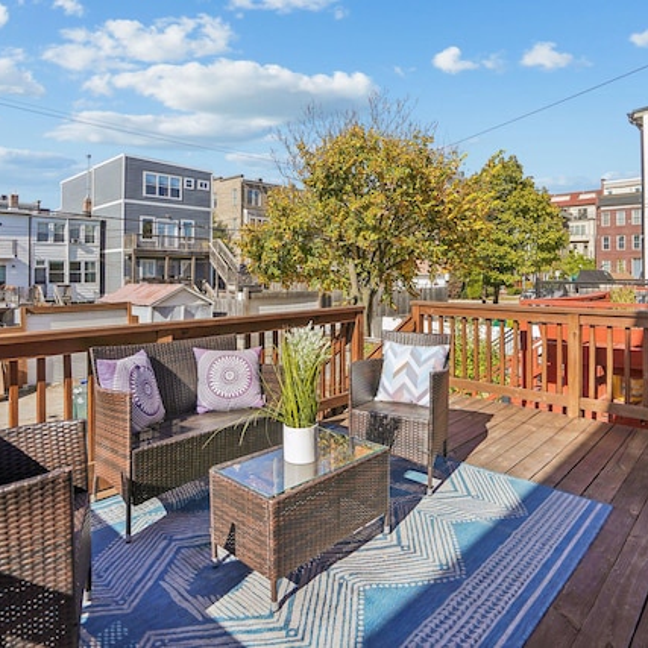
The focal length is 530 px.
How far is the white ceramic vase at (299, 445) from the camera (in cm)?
230.7
